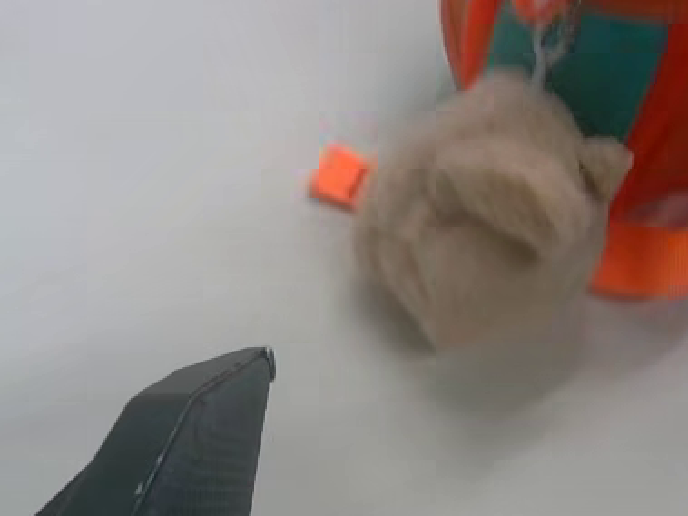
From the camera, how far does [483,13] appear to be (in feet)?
0.74

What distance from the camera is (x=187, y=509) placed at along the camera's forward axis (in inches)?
2.77

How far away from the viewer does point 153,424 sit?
0.238ft

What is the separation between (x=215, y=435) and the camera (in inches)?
3.12

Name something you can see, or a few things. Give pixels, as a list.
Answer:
- toy (472, 215)

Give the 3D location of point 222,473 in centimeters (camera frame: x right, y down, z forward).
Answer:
(-1.4, 2.4, 8.1)

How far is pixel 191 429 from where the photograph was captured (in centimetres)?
7.4

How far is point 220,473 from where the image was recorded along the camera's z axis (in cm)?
8.0

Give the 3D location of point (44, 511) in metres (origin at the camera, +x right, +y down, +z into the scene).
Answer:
(-0.027, 0.023, 0.066)

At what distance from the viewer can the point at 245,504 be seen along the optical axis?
0.09 metres

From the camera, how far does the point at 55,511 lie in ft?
0.21
